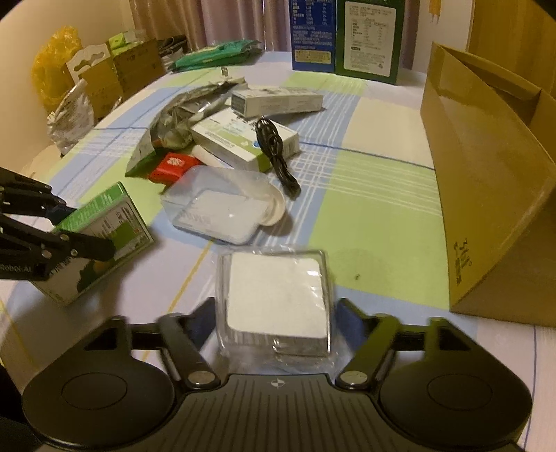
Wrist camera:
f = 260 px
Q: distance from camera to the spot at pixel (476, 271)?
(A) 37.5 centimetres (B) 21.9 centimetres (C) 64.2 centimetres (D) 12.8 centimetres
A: D
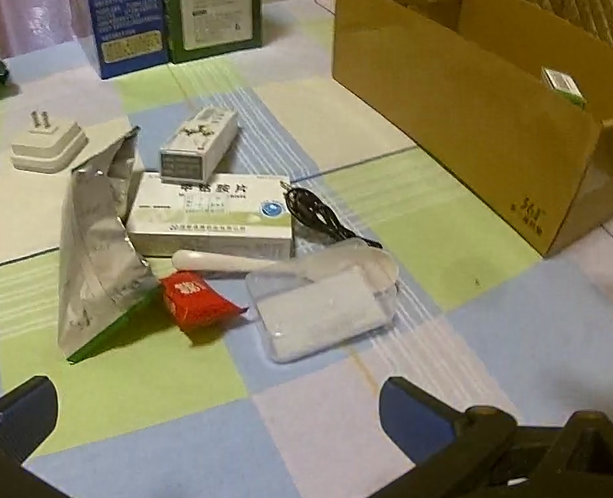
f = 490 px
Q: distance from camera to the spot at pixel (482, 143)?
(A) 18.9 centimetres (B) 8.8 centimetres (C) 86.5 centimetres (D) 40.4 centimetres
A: D
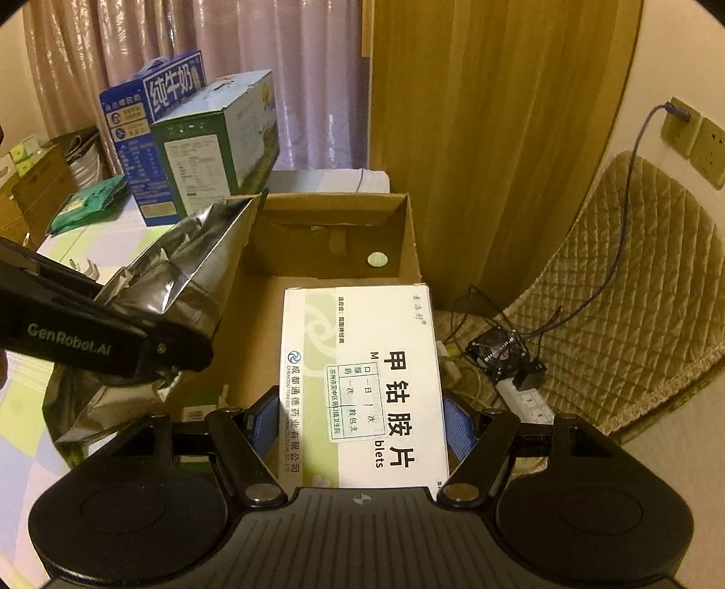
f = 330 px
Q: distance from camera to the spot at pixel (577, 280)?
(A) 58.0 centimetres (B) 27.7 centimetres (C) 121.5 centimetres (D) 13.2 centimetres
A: A
